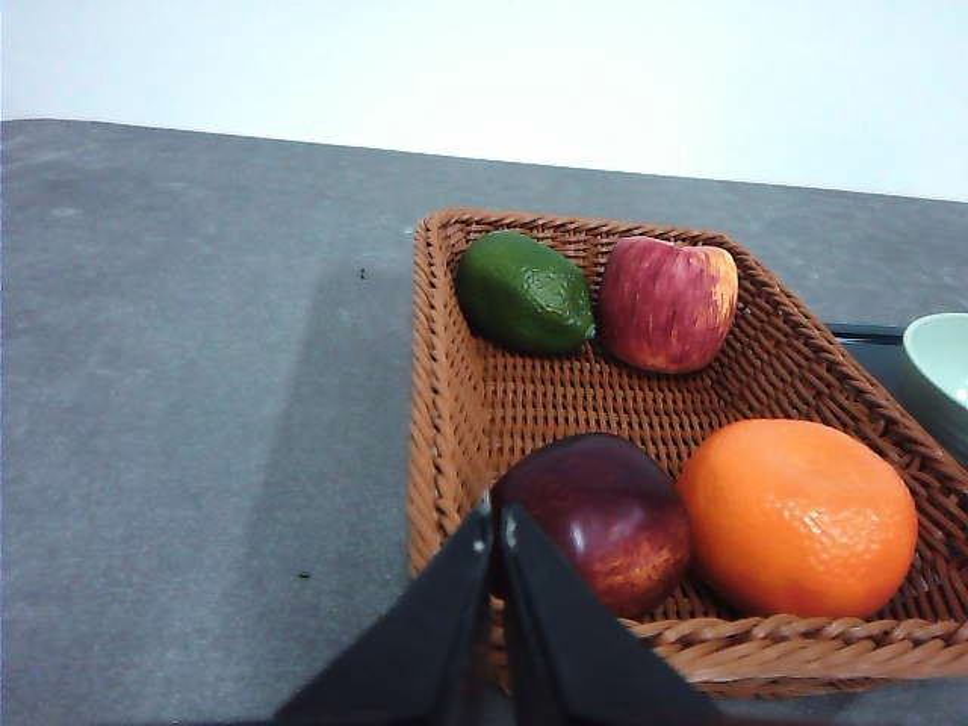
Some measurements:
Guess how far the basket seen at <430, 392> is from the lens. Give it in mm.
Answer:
It's about 245 mm away.
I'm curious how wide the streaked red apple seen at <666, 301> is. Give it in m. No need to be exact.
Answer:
Best guess: 0.07 m.
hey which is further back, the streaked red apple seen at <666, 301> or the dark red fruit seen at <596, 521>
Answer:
My answer is the streaked red apple.
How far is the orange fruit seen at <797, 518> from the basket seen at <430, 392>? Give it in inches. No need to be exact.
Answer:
Straight line: 5 in.
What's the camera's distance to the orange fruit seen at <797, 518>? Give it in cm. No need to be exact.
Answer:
That's 21 cm.
